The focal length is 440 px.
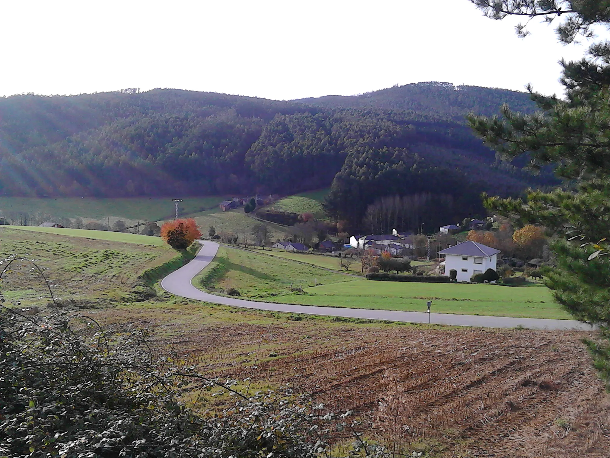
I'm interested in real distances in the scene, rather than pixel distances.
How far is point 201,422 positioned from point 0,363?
192 centimetres

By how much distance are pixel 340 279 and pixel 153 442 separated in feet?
134

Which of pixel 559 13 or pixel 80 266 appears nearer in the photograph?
pixel 559 13

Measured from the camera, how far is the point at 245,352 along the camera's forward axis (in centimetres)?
1045

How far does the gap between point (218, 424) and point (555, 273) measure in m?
5.62

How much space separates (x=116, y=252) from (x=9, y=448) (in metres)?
37.7

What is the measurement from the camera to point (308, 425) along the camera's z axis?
3855 millimetres

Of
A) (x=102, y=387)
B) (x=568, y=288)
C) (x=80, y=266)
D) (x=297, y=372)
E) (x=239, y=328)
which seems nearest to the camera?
(x=102, y=387)

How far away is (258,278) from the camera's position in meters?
37.6

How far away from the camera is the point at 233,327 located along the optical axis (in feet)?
48.4

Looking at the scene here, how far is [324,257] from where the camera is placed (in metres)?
63.5

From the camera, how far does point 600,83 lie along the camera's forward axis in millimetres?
6973

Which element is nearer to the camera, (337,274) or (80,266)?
(80,266)

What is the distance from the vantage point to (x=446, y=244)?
6725 cm

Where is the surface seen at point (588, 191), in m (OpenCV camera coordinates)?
(4.46, -0.59, 6.85)

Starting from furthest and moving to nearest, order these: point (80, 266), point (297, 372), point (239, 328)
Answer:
point (80, 266) → point (239, 328) → point (297, 372)

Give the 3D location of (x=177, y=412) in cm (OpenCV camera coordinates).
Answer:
(-105, 151, 358)

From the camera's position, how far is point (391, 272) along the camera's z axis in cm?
4612

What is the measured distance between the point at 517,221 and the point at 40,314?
8.33 metres

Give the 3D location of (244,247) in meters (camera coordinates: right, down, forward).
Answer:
(-8.59, 2.65, 61.97)

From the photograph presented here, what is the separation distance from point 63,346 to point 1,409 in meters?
0.85

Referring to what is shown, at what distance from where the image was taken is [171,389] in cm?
565
